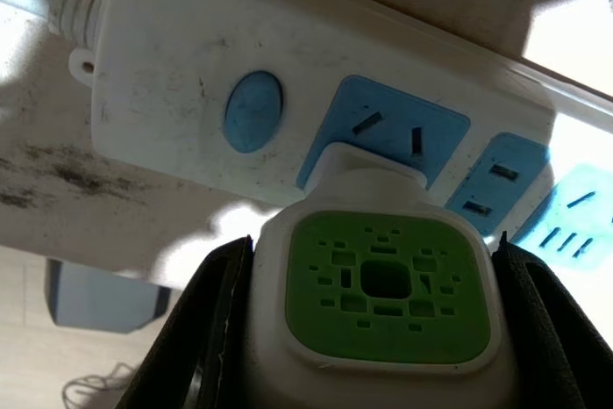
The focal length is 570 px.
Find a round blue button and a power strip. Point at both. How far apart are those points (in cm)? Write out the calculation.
Round blue button: at (252, 110), depth ≈ 13.8 cm
Power strip: at (183, 53), depth ≈ 13.0 cm
Difference in the image plane ≈ 1.8 cm
Depth difference = 13.8 - 13.0 = 0.8 cm
Total distance = √(difference in the image plane² + depth difference²) = √(1.8² + 0.8²) = 2.0 cm
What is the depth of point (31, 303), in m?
1.283
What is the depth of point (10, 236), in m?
0.197
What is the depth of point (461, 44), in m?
0.153
